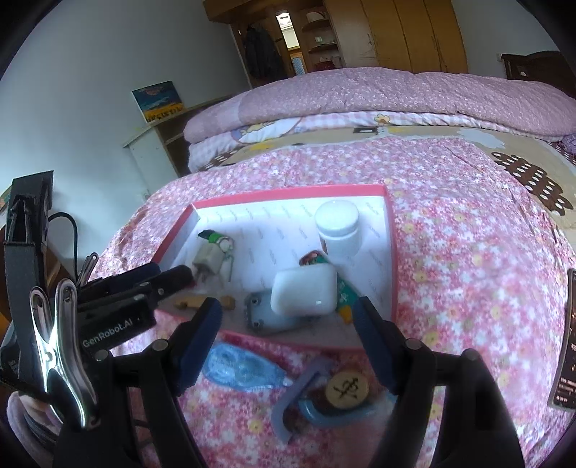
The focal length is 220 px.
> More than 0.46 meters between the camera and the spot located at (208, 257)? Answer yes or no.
no
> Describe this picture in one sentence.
A black gripper reaches over a bed with a floral cover, where an open box holds several small items and a few more lie beside it.
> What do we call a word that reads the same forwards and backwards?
It is called a palindrome.
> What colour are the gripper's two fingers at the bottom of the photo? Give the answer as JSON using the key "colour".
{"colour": "black"}
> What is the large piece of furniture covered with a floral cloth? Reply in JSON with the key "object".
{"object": "bed"}
